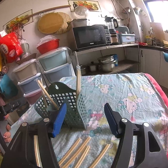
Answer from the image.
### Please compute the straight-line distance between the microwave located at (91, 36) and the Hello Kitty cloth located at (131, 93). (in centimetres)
73.7 cm.

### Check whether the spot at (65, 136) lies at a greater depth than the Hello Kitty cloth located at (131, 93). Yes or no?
No.

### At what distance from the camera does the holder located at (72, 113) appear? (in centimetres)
21.6 cm.

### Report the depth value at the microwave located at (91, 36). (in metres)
0.774 m.

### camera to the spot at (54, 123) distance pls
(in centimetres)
7.1 cm.

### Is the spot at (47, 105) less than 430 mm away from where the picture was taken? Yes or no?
Yes.

